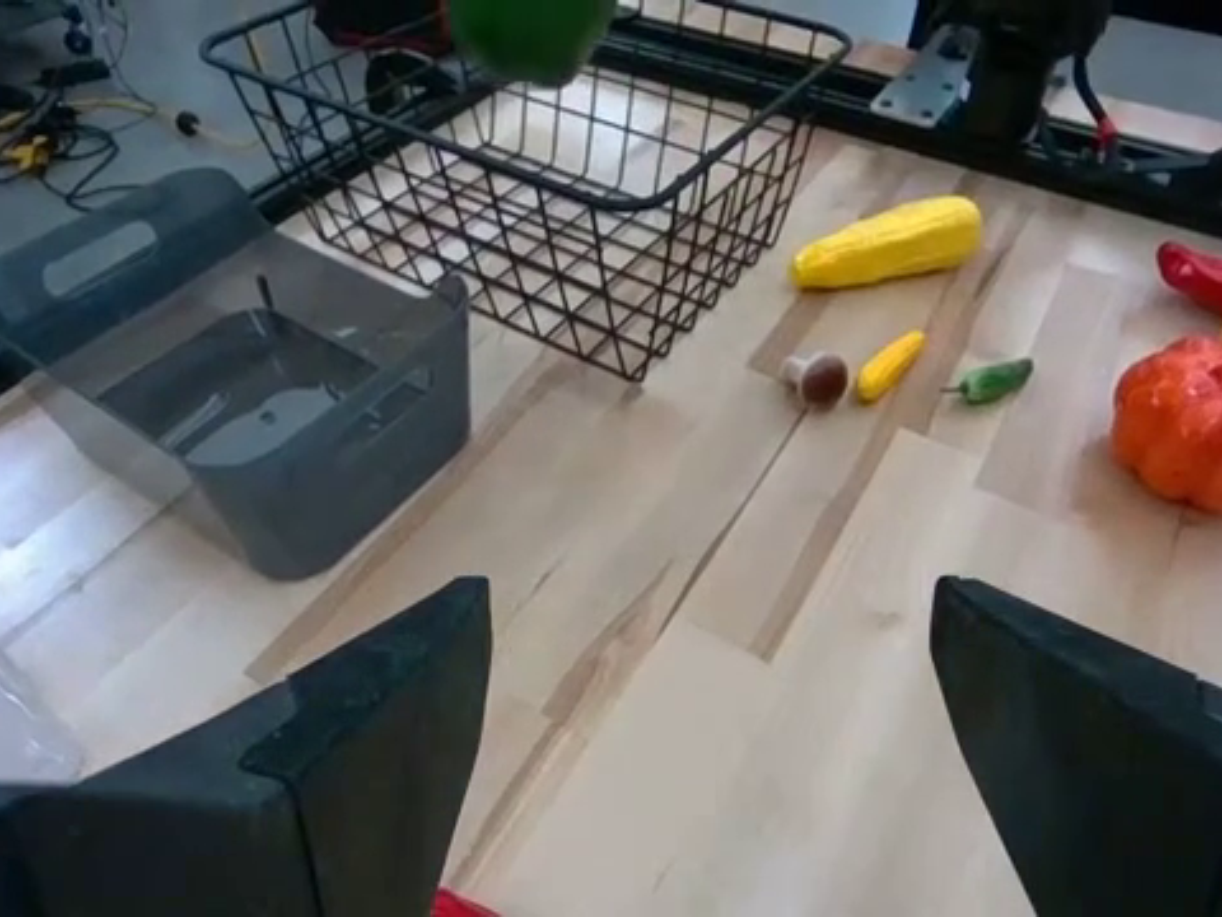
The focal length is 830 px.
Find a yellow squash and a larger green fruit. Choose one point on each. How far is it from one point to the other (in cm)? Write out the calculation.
Yellow squash: pixel (920, 238), depth ~ 48.0 cm
Larger green fruit: pixel (528, 39), depth ~ 36.3 cm
Offset across the image ~ 22.0 cm
Depth offset = 48.0 - 36.3 = 11.7 cm
Total distance = sqrt(offset across the image**2 + depth offset**2) = sqrt(22.0**2 + 11.7**2) = 24.9 cm
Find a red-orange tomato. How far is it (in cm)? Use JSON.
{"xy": [1220, 434], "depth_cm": 35.1}
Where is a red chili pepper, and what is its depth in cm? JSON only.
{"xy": [1213, 278], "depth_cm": 46.6}
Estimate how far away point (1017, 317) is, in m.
0.477
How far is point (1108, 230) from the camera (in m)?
0.540
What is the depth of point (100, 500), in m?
0.376
